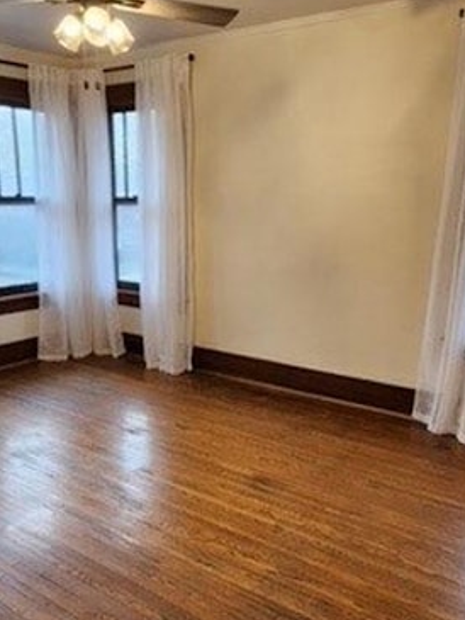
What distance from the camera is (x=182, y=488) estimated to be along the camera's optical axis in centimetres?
295

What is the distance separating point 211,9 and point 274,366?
2.55 m

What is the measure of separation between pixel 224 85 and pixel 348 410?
8.19 ft

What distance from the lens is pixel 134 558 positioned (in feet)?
7.74

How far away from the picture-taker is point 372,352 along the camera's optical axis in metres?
4.03

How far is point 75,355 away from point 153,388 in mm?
1133

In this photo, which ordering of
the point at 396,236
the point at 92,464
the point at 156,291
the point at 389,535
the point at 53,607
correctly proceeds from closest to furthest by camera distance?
the point at 53,607 < the point at 389,535 < the point at 92,464 < the point at 396,236 < the point at 156,291

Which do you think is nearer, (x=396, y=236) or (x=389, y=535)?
(x=389, y=535)

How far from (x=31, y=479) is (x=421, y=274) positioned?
103 inches

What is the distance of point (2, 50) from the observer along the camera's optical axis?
4.67 meters

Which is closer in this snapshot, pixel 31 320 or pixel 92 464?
pixel 92 464

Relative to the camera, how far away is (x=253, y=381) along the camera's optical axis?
15.3 feet

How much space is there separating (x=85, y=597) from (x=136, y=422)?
1.74 m

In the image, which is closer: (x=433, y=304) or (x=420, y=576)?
(x=420, y=576)

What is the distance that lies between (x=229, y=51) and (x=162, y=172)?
3.23 feet

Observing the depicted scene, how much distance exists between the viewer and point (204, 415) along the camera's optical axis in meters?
3.95

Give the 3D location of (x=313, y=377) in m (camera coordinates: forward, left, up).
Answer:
(4.33, -0.58, -0.52)

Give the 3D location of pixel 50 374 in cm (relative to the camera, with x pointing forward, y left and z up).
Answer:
(482, 151, -55)

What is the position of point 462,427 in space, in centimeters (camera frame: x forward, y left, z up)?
(353, -136, -72)

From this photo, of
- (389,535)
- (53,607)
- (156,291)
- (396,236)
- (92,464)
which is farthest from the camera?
(156,291)

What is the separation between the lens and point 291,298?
172 inches

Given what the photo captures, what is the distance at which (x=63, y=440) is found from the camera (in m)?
3.51

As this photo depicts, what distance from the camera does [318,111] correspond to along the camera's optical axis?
4.05 m
